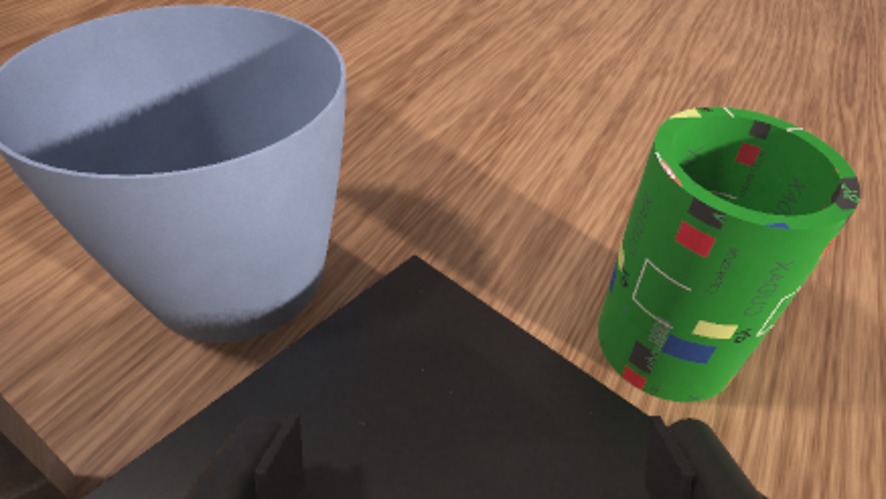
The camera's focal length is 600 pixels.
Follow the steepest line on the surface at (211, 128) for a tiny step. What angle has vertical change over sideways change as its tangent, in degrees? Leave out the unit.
79
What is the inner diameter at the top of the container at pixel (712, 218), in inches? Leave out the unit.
1.6
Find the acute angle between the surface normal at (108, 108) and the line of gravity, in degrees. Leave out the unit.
80
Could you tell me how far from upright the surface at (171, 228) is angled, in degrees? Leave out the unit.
8
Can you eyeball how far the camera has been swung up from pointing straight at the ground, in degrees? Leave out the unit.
45
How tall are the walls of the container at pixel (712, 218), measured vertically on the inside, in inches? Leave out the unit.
2.8
